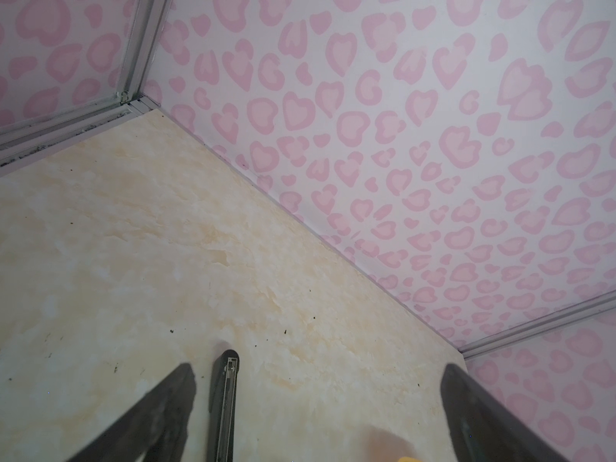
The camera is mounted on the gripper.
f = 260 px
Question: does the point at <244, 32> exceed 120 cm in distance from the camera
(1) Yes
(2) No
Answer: (2)

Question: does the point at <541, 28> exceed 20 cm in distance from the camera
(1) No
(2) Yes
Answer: (2)

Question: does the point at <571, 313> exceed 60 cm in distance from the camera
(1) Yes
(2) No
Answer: (1)

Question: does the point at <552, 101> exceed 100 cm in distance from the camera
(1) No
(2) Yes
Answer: (1)

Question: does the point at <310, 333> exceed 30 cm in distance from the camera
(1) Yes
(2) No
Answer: (1)

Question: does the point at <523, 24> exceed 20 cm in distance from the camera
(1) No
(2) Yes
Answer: (2)

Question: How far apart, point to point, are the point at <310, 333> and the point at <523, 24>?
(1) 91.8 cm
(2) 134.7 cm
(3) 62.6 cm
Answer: (3)

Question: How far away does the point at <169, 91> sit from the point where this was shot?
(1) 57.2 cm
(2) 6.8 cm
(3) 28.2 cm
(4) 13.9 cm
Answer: (1)

